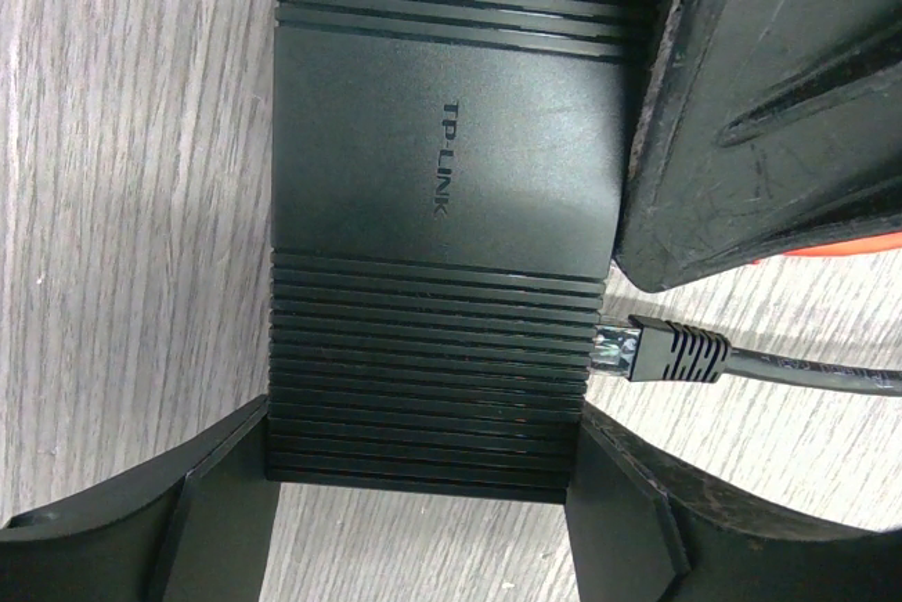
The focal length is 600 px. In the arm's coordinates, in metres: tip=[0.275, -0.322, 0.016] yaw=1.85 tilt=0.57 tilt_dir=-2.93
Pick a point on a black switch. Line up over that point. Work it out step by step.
Black switch: pixel (439, 208)
Where the gripper would land: (415, 406)
Offset right in the picture ~ 0.003 m
Offset up in the picture ~ 0.051 m
Picture right, in the arm's axes = (cos(yaw), sin(yaw)) = (cos(1.85), sin(1.85)) = (-0.276, 0.961)
Picture up, in the arm's axes = (-sin(yaw), cos(yaw)) = (-0.961, -0.276)
Move = offset right * picture right + offset up * picture up = 0.003 * (-0.276, 0.961) + 0.051 * (-0.961, -0.276) = (-0.050, -0.011) m
Target = tip + move = (0.275, -0.322) + (-0.050, -0.011) = (0.225, -0.333) m
Distance to move = sqrt((-0.050)**2 + (-0.011)**2) = 0.051 m
Lined up before the move (within 0.02 m)? 0.051 >= 0.02, so no
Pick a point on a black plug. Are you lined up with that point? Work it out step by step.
Black plug: pixel (664, 349)
Where the gripper would land: (415, 406)
Offset right in the picture ~ 0.054 m
Offset up in the picture ~ 0.020 m
Picture right, in the arm's axes = (cos(yaw), sin(yaw)) = (cos(1.85), sin(1.85)) = (-0.276, 0.961)
Picture up, in the arm's axes = (-sin(yaw), cos(yaw)) = (-0.961, -0.276)
Move = offset right * picture right + offset up * picture up = 0.054 * (-0.276, 0.961) + 0.020 * (-0.961, -0.276) = (-0.034, 0.046) m
Target = tip + move = (0.275, -0.322) + (-0.034, 0.046) = (0.241, -0.276) m
Distance to move = sqrt((-0.034)**2 + 0.046**2) = 0.057 m
Lined up (within 0.02 m)? 0.057 >= 0.02, so no
